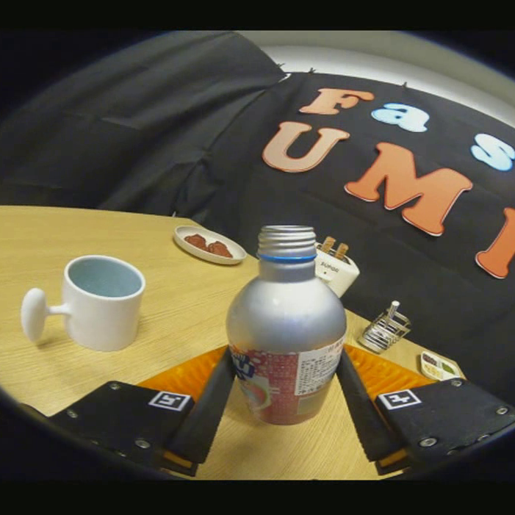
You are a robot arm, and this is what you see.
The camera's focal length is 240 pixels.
Q: Is the width of the silver bottle under 140mm? Reply YES or NO.
A: YES.
Q: Getting the white cup to the silver bottle means moving it which way on screen, right or left?
A: right
Q: With the camera as the reference point, is the white box @ column 336, row 269 closer or farther than the orange ribbed coaster @ column 390, row 373?
A: farther
Q: Moving the white cup horizontally to reach the orange ribbed coaster @ column 390, row 373: right or left?
A: right
